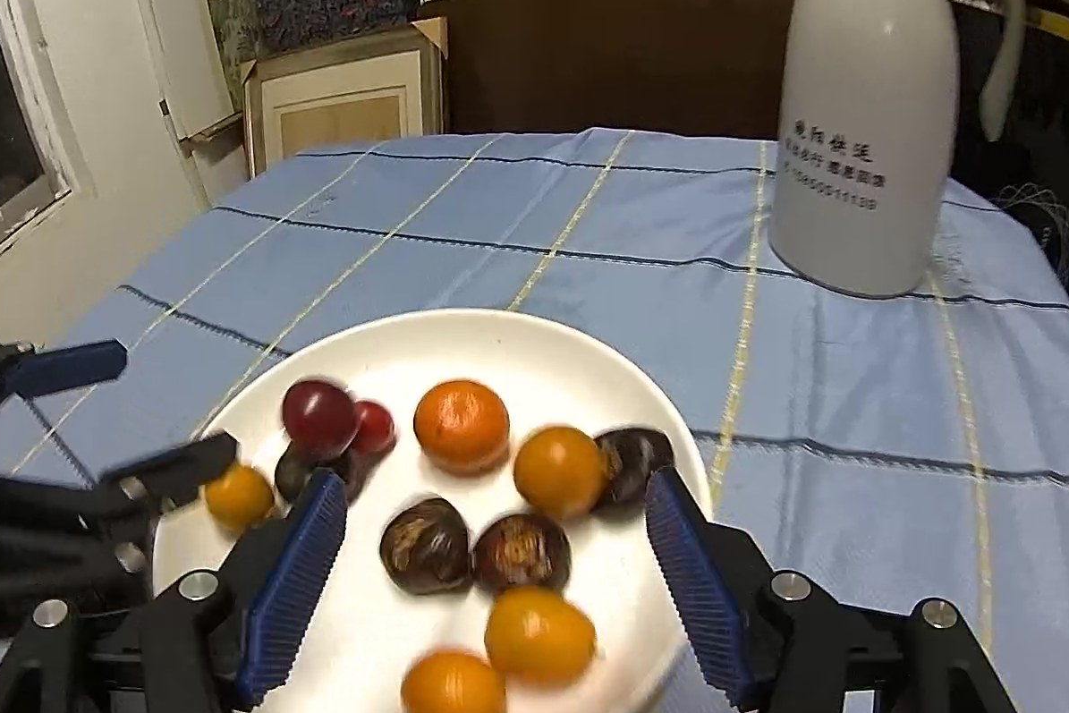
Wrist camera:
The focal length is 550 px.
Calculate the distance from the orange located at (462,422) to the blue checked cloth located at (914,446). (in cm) about 24.3 centimetres
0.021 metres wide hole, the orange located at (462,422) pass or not no
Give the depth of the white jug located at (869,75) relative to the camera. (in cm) about 25.2 centimetres
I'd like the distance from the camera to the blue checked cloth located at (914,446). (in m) about 0.233 metres
